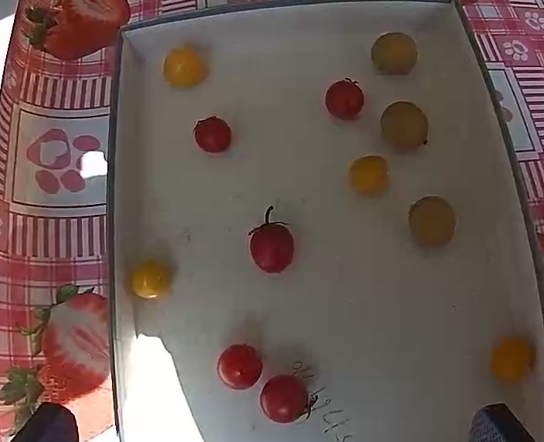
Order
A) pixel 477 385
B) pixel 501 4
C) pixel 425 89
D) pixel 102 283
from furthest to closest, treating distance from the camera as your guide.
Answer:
pixel 501 4 > pixel 425 89 > pixel 102 283 > pixel 477 385

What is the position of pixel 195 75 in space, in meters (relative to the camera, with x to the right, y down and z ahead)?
(-0.045, -0.088, 0.276)

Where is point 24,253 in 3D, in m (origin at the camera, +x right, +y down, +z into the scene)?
(-0.136, 0.015, 0.236)

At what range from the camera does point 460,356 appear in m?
0.225

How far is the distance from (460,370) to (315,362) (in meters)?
0.076

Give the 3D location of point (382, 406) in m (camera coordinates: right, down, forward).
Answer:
(0.056, 0.092, 0.220)

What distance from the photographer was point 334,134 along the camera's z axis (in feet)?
0.877

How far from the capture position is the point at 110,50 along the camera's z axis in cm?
30.2

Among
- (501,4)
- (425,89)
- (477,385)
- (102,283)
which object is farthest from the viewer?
(501,4)

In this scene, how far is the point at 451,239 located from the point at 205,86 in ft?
0.559

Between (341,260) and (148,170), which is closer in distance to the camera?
(341,260)

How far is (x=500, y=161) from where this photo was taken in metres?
0.236

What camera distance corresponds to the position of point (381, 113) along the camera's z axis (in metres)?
0.270

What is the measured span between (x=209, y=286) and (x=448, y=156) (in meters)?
0.152

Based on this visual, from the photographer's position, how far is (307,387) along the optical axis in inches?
8.85

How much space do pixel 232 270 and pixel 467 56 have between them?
18.7 cm

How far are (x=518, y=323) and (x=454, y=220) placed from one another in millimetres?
66

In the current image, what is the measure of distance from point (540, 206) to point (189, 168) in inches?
8.13

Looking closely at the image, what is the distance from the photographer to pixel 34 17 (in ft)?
0.922

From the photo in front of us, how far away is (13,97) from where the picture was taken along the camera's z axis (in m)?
0.252

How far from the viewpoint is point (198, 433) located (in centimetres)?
22.2

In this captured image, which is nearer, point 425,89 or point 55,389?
point 55,389

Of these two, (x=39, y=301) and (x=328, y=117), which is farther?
(x=328, y=117)
